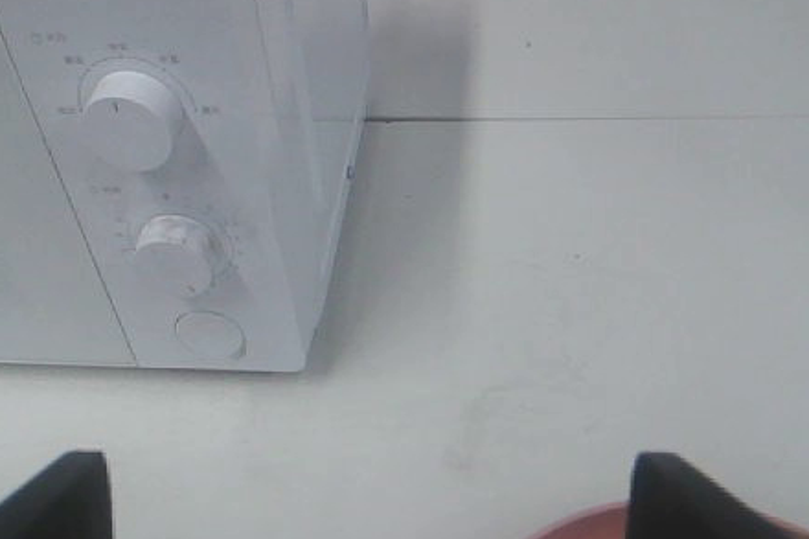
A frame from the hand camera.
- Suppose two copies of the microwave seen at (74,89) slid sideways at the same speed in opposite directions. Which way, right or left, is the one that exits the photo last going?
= right
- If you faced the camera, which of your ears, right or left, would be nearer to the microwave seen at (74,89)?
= right
